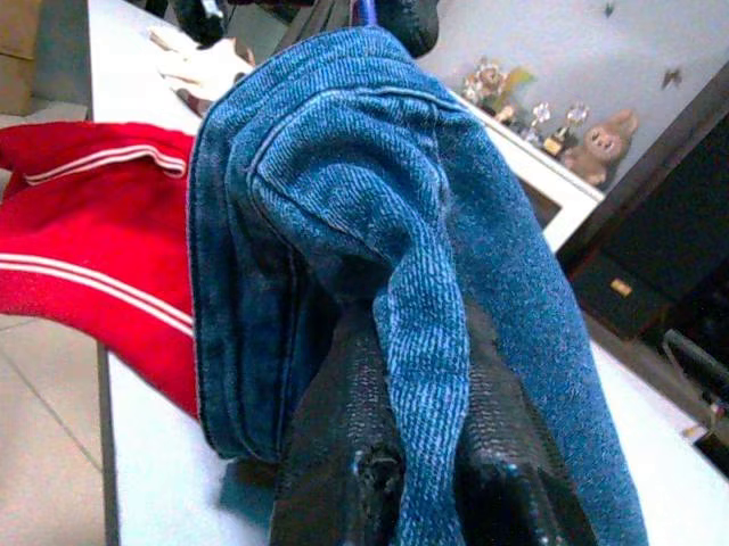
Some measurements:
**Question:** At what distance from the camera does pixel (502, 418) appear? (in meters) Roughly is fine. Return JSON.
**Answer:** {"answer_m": 0.06}

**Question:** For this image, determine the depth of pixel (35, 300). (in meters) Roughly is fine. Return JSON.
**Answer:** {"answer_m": 0.26}

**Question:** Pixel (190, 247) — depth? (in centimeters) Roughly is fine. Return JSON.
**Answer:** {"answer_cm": 12}

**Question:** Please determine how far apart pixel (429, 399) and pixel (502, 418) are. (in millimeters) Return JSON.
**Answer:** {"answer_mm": 10}

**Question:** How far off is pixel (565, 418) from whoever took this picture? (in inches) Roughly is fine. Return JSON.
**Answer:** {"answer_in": 4}

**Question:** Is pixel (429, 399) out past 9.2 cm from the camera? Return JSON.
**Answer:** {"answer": false}

